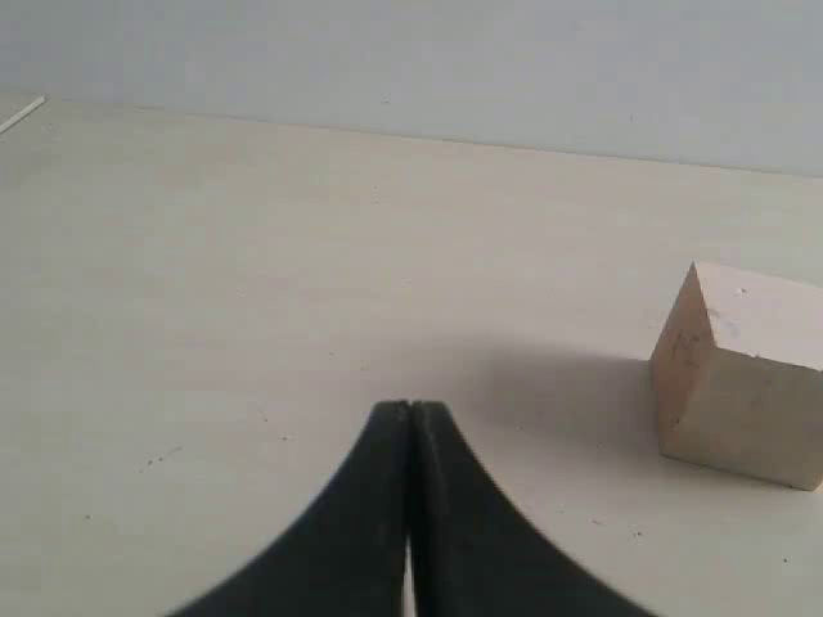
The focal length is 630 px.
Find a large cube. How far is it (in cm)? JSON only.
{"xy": [746, 377], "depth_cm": 30.8}
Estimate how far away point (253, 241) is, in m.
0.485
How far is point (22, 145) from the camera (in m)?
0.573
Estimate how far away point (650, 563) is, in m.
0.297
